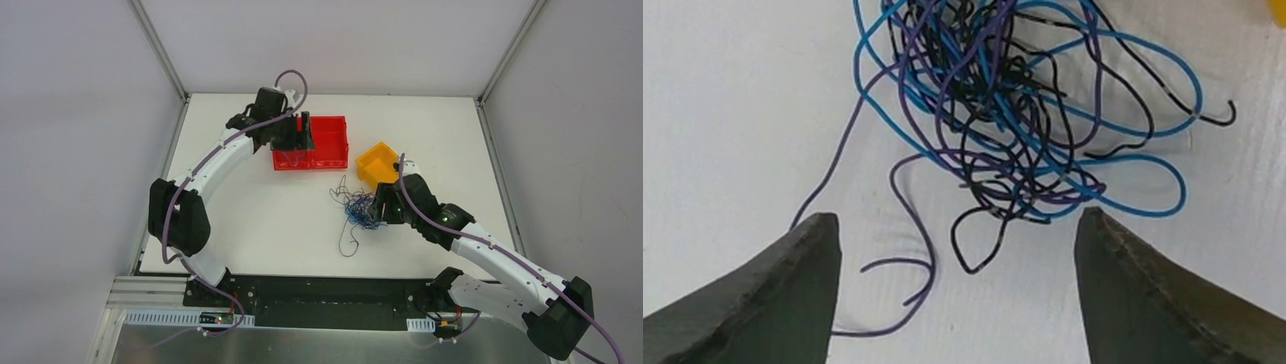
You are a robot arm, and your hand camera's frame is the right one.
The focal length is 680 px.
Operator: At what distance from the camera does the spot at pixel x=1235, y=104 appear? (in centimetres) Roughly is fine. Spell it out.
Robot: Twenty-four centimetres.
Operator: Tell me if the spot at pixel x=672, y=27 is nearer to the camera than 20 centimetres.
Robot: No.
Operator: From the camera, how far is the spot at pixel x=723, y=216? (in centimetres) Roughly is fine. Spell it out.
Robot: Thirty-two centimetres.
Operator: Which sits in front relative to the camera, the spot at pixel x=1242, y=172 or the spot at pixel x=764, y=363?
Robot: The spot at pixel x=764, y=363.
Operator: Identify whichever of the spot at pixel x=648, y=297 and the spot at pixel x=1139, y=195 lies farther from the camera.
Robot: The spot at pixel x=648, y=297.
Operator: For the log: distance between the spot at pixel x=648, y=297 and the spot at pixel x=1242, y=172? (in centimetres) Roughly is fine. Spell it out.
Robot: Twenty-eight centimetres.
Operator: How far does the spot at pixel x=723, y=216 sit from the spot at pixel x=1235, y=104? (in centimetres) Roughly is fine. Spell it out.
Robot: Twenty-three centimetres.
